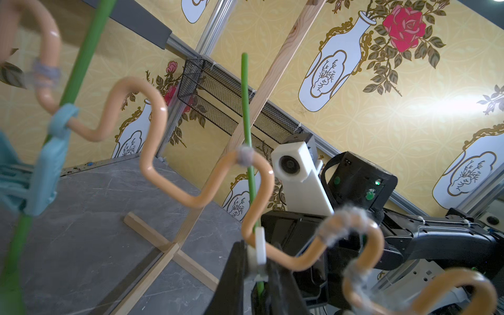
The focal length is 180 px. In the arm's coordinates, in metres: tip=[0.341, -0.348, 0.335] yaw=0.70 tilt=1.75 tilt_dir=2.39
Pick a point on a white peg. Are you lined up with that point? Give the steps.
White peg: at (260, 245)
Spot straight below the gripper: below the picture
Gap right in the picture ≈ -0.005 m
Gap up in the picture ≈ -0.011 m (measured parallel to the ground, though from here the point appears above the landing spot)
Picture right, in the arm's axes = (cos(yaw), sin(yaw)) = (cos(0.70), sin(0.70)) = (0.765, 0.644)
Picture up, in the arm's axes = (-sin(yaw), cos(yaw)) = (-0.644, 0.765)
Move = gap right × picture right + gap up × picture up = -0.005 × (0.765, 0.644) + (-0.011) × (-0.644, 0.765) = (0.003, -0.012) m
New position = tip + move = (0.341, -0.348) + (0.003, -0.012) = (0.344, -0.360) m
Length of the move = √(0.003² + (-0.012)²) = 0.012 m
Lined up (within 0.02 m)? 0.012 < 0.02, so yes
